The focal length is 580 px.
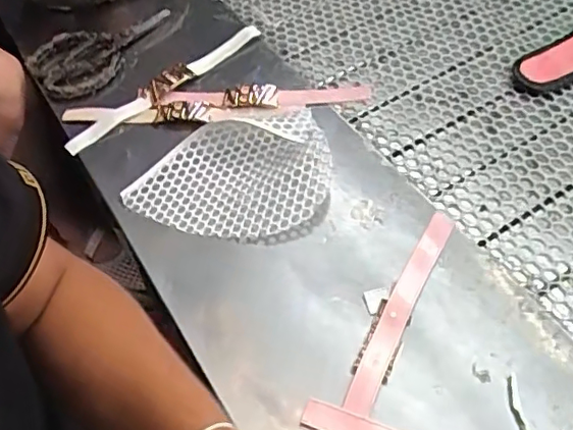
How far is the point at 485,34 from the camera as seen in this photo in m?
0.68

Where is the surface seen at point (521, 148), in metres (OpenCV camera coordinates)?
(0.237, -0.067, 0.583)

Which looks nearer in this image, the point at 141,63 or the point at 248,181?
the point at 248,181

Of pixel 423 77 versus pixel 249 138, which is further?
pixel 423 77

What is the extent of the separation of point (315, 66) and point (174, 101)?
0.17 metres

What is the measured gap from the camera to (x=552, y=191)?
552 millimetres

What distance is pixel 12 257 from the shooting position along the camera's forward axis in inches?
11.79

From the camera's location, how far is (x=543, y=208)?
0.54 m

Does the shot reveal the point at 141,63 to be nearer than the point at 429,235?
No

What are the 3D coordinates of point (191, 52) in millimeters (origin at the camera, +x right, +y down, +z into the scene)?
(-111, -190, 674)

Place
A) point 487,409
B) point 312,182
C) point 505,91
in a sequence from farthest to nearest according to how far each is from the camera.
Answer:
point 505,91 → point 312,182 → point 487,409

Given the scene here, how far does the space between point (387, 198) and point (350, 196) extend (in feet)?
0.11

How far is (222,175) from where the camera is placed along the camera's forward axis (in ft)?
1.85

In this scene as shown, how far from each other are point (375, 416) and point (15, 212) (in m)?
0.28

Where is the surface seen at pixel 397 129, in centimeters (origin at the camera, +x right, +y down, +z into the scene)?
(11.8, -9.1, 61.6)

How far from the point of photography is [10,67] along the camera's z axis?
0.69 meters

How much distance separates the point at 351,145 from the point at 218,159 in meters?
0.13

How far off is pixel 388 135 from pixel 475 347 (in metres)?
0.25

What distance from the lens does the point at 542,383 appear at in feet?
1.39

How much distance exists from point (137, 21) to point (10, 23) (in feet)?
0.57

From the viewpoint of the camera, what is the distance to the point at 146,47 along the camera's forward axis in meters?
0.69

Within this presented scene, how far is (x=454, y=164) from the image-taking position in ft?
1.90

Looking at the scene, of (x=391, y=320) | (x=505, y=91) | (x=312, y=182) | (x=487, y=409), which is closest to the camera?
(x=487, y=409)
